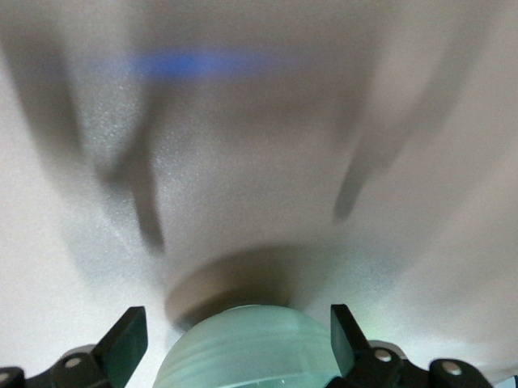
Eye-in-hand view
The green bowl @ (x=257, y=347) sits 20 mm from the gripper's fingertips.
